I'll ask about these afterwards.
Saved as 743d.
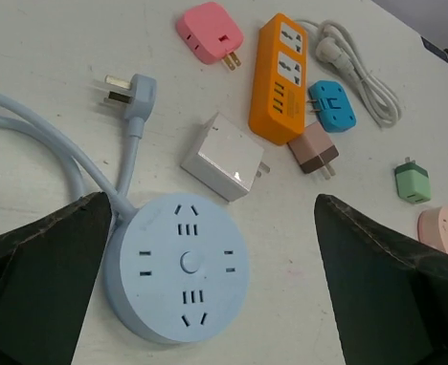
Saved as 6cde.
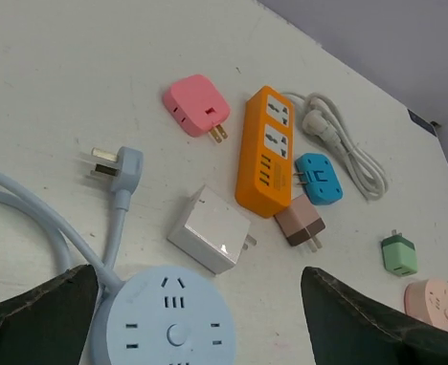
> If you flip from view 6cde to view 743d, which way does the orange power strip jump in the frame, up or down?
up
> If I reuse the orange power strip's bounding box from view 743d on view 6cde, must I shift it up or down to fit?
down
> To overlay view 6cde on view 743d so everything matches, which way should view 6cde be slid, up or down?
up
